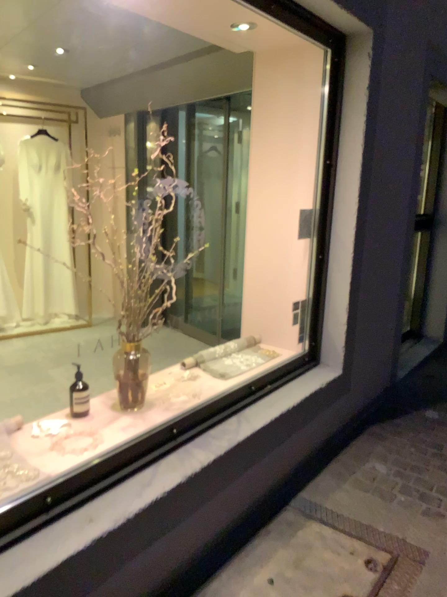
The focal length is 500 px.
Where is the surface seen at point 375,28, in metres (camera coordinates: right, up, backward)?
(0.75, 1.30, -2.47)

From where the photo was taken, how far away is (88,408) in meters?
2.04

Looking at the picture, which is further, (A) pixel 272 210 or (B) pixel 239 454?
(A) pixel 272 210

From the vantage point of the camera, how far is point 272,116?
2672 millimetres

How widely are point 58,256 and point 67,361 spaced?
4.04 ft

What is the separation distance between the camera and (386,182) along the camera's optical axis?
2793 mm

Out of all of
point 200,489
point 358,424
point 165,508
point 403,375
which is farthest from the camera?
point 403,375

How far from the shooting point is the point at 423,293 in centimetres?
467

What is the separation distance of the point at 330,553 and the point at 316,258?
1.44 meters

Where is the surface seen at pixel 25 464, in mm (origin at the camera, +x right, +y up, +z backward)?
(-616, -537, -1560)

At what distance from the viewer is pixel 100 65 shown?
385 centimetres

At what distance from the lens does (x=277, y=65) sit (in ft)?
8.59

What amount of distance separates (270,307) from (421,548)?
4.55 ft

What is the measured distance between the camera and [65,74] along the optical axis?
4.24 meters

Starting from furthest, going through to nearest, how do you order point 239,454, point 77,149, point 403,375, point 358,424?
point 77,149
point 403,375
point 358,424
point 239,454

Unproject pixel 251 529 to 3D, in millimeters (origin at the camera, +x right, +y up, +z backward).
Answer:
(114, -937, -1972)

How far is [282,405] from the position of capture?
223 cm

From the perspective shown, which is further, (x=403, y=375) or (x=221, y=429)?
(x=403, y=375)

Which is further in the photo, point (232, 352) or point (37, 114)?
point (37, 114)

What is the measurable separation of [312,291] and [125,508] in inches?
64.0

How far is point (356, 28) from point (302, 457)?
2.04 meters

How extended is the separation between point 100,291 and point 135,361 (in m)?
3.06

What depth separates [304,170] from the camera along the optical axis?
104 inches
